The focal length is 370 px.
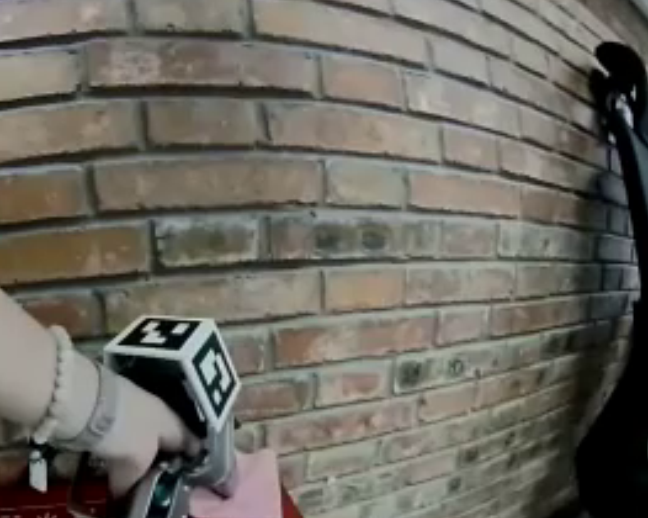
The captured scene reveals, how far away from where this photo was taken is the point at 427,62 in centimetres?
51.3

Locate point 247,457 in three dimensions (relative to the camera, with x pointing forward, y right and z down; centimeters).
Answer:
(36.6, -6.9, 21.3)

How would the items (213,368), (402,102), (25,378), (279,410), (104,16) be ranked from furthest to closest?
(402,102)
(279,410)
(104,16)
(213,368)
(25,378)

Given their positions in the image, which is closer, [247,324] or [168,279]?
[168,279]

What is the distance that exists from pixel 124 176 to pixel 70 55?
5.21 inches

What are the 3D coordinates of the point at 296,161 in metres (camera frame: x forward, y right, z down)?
(0.417, -0.025, -0.103)

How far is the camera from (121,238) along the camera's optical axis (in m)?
0.323

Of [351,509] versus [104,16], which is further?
[351,509]

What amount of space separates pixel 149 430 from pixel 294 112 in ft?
1.144

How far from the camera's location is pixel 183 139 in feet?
1.154

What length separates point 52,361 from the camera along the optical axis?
158 millimetres

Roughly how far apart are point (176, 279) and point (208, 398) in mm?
158

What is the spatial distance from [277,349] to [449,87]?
1.356ft

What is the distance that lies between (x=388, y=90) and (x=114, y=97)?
314 millimetres

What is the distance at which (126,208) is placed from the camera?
0.325 meters

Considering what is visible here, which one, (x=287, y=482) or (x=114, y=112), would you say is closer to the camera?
(x=114, y=112)

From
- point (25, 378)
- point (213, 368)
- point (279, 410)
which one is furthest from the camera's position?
point (279, 410)

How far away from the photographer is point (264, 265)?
1.336ft

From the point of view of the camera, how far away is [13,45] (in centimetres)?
26.0

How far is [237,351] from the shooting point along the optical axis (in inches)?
15.51

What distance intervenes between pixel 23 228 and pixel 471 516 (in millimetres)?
936

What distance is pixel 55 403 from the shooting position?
152 mm

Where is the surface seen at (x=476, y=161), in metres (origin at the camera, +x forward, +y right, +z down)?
(0.566, 0.216, -0.136)
